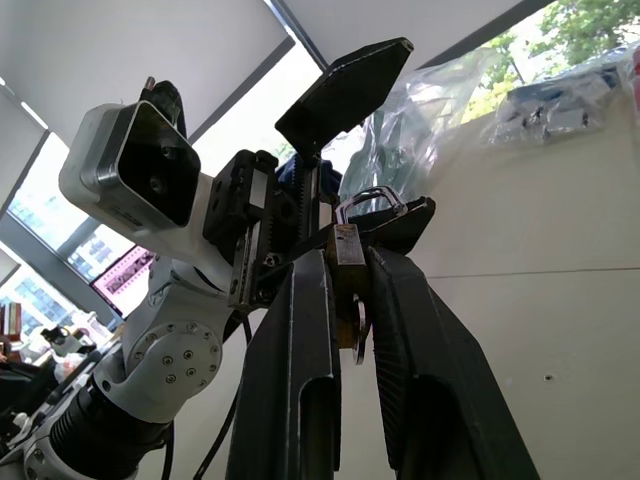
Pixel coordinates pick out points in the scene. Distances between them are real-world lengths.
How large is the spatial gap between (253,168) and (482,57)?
50.4 cm

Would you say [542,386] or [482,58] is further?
[482,58]

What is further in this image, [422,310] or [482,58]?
[482,58]

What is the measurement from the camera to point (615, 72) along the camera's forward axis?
38.7 cm

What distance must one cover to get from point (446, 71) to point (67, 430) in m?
0.592

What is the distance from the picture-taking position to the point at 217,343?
0.224 meters

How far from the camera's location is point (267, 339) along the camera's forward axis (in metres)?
0.067

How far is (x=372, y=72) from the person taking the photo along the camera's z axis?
14.9cm

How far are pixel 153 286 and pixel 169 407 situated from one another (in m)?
0.070

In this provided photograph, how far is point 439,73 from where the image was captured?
567 millimetres

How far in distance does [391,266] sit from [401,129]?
53.0 centimetres

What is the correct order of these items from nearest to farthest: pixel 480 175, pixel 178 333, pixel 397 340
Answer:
pixel 397 340, pixel 178 333, pixel 480 175

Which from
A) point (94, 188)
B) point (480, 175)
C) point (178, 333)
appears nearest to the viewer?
point (94, 188)

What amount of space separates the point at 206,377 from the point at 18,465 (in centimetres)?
10.8

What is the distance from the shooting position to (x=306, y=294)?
0.244ft

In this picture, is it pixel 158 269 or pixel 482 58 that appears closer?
pixel 158 269

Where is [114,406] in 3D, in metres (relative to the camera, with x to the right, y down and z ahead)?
(-0.110, 0.091, 0.212)

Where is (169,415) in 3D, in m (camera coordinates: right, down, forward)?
(-0.084, 0.101, 0.225)

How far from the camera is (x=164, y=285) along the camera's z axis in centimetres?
20.6

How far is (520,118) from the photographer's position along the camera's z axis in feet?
1.511

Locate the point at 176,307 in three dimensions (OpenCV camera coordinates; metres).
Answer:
(-0.074, 0.036, 0.208)

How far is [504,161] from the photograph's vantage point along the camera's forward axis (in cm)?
47.4

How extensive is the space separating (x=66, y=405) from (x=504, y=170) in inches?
18.75
